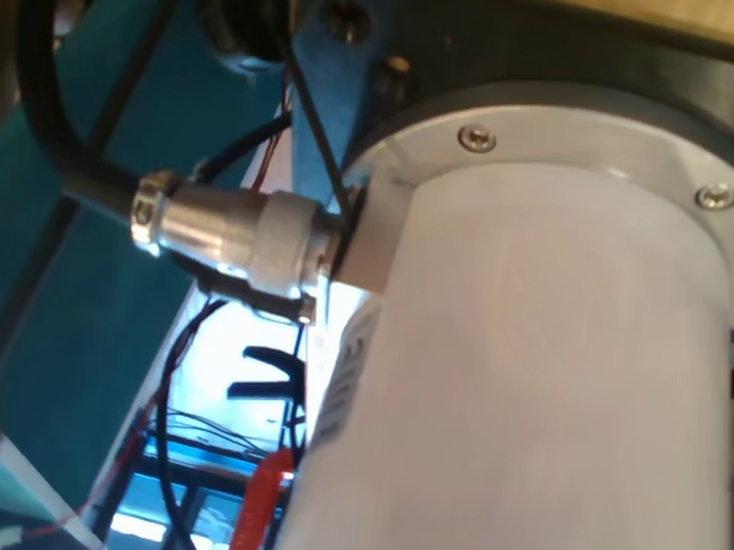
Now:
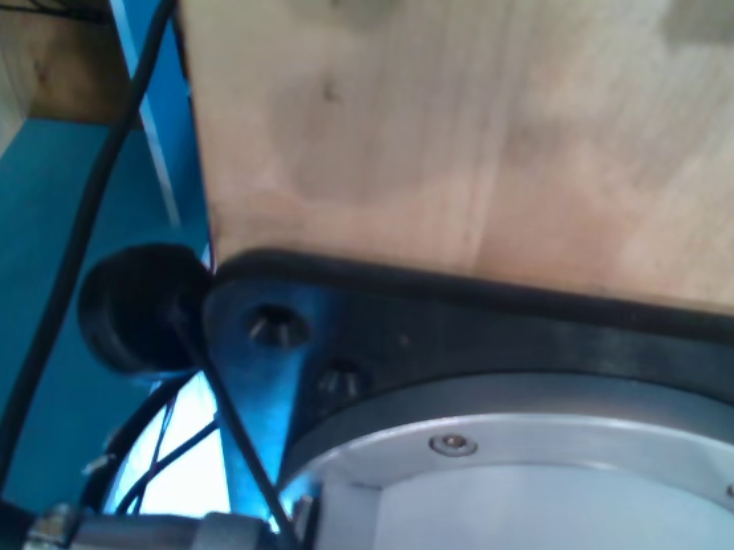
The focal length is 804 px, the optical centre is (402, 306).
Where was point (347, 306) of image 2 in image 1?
[405, 3]
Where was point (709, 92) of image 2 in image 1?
out of view
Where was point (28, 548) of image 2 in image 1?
[139, 193]
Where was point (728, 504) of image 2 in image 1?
[696, 214]
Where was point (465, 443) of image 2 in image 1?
[487, 138]
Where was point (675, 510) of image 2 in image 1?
[652, 223]
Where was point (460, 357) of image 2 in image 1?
[492, 63]
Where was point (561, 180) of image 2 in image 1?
out of view
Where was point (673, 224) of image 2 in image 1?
out of view
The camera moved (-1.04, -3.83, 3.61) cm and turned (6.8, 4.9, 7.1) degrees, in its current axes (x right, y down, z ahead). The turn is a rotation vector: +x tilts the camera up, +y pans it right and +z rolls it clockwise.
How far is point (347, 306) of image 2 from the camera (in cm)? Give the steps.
Match in image 1: (405, 3)
Lens distortion: small
With the camera's turn undone = (405, 3) rotated by (-6.8, -4.9, -7.1) degrees = (307, 112)
Shift in y = 112 - 306 = -194 px
Pixels from centre = 112 - 306 = -194 px
Depth = (focal length * move down - pixels from centre * move ahead) / shift = (804 * (-3.83) - (-194) * 3.61) / (-194) = (-3079.32 - (-700.34)) / (-194) = -2378.98 / (-194) = 12.3 cm
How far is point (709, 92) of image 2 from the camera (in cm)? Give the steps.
Match in image 1: out of view, so can't triangulate
Depth by eye ≈ 9.5 cm
